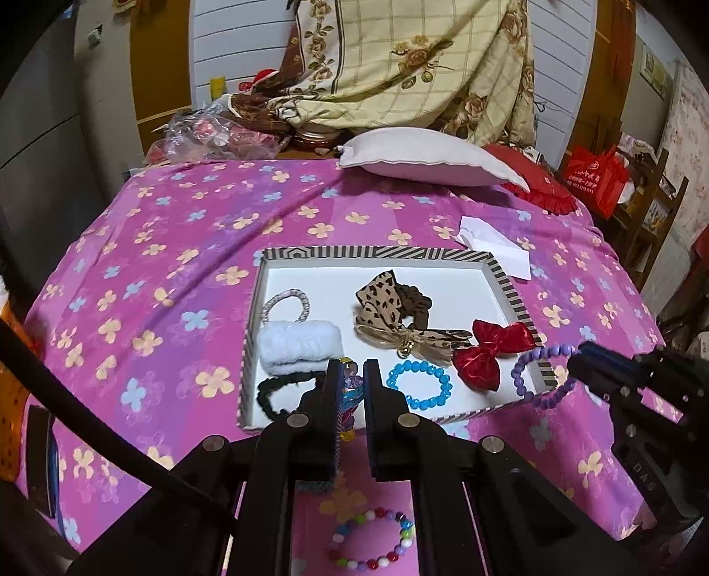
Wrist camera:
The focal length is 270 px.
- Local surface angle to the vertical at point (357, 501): 90 deg
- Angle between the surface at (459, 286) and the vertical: 89 deg
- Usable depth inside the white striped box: 32 millimetres
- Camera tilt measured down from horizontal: 47 deg
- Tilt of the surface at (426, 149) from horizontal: 18 deg
